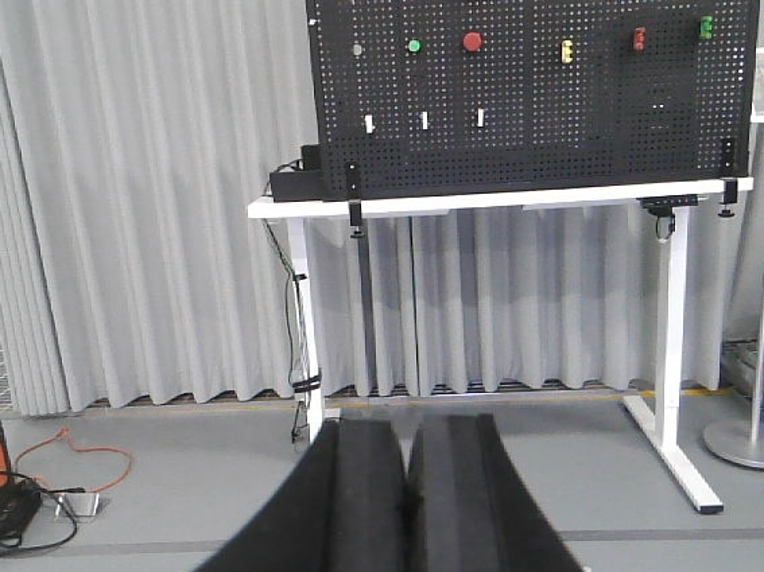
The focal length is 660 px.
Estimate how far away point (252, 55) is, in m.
2.12
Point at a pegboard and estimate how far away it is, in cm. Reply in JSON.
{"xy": [527, 121], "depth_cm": 151.1}
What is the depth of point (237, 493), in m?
1.89
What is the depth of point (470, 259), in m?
2.30
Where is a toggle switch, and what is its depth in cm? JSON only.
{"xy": [638, 39], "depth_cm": 144.5}
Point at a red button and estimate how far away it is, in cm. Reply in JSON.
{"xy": [472, 42], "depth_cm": 144.6}
